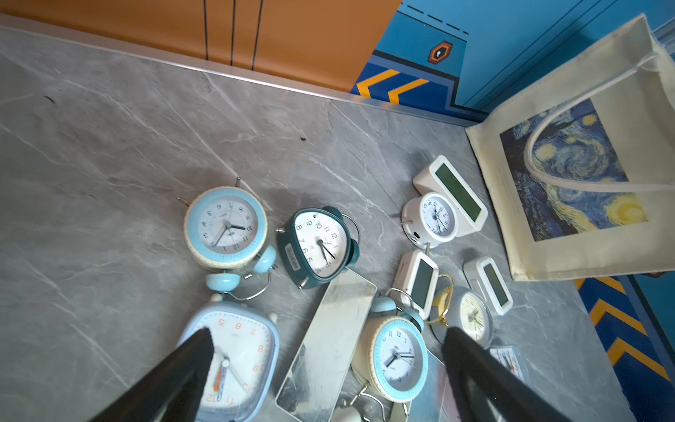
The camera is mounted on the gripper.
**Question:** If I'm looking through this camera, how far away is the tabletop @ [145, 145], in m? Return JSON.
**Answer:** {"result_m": 0.290}

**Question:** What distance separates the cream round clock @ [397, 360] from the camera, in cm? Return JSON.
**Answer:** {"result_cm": 28.1}

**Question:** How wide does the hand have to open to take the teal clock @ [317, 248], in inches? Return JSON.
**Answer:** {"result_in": 3.6}

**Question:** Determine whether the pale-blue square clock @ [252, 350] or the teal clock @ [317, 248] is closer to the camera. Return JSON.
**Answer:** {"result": "pale-blue square clock"}

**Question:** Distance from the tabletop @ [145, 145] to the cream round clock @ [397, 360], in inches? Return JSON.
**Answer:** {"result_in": 15.4}

